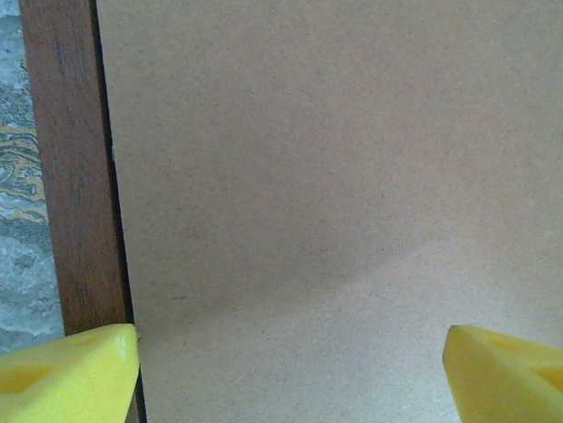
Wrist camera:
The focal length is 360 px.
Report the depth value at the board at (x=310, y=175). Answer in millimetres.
Approx. 120 mm.

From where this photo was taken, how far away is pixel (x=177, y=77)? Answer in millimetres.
Approx. 107 mm.

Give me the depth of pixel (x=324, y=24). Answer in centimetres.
Approx. 11.7 cm.

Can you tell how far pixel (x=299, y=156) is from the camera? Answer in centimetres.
Approx. 11.8 cm.

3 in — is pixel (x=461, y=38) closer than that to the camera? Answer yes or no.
No.

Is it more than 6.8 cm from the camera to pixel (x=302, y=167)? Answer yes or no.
Yes.

